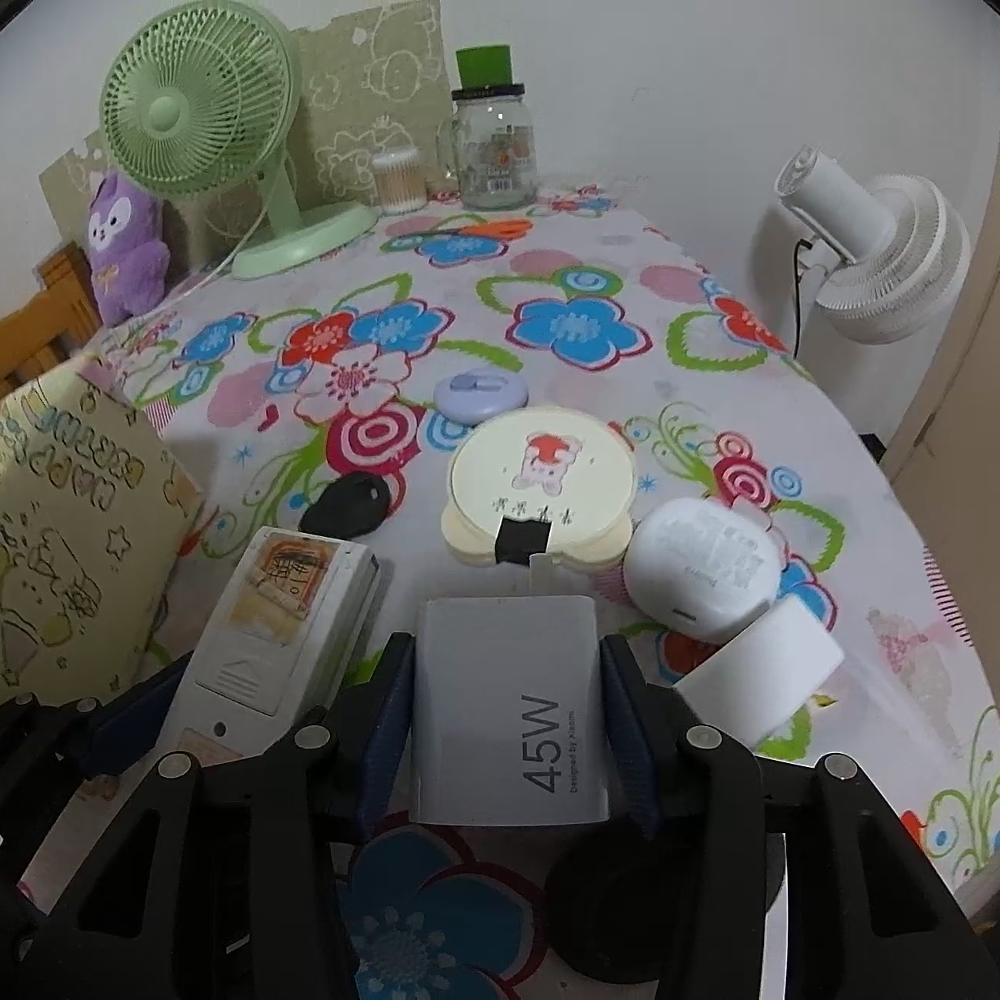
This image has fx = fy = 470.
When shrinking the frame from the right edge only, which survives the crop longest, the white block seen at x=765, y=678 or the lilac disc seen at x=480, y=392?
the lilac disc
Moving straight from the camera at a steady speed, which of the white block seen at x=765, y=678 or the lilac disc seen at x=480, y=392 would be reached later?
the lilac disc
To drag the white block seen at x=765, y=678 away from the centre of the photo, which way should it be pulled, right or left?
right
Would the lilac disc seen at x=480, y=392 need a longer hook than the white block seen at x=765, y=678 to pull it in to the camera?
yes
